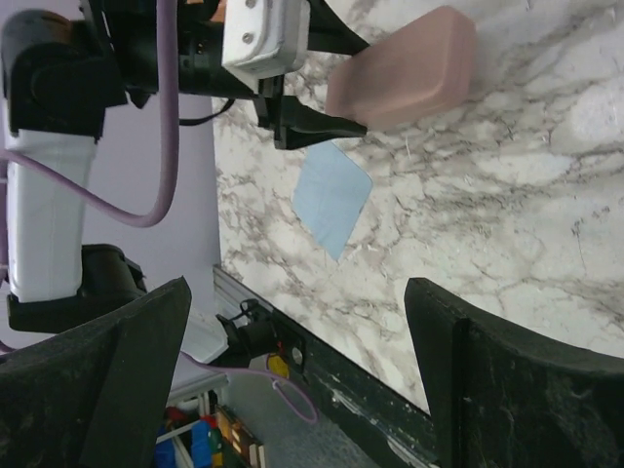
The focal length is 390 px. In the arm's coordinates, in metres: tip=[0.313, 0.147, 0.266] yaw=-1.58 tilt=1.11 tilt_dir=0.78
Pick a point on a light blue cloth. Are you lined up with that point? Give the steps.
Light blue cloth: pixel (332, 190)
Going straight down, the gripper lands at: (571, 220)
Error right in the picture ~ -0.294 m
Error up in the picture ~ 0.004 m
Picture right, in the arm's axes = (cos(yaw), sin(yaw)) = (cos(-1.58), sin(-1.58)) = (-0.009, -1.000)
Picture up, in the arm's axes = (-sin(yaw), cos(yaw)) = (1.000, -0.009)
Move = error right * picture right + error up * picture up = -0.294 * (-0.009, -1.000) + 0.004 * (1.000, -0.009) = (0.007, 0.294) m
Goal = tip + move = (0.313, 0.147) + (0.007, 0.294) = (0.320, 0.441) m
Distance to move = sqrt(0.007**2 + 0.294**2) = 0.294 m
Lined up (within 0.02 m)? 0.294 >= 0.02, so no
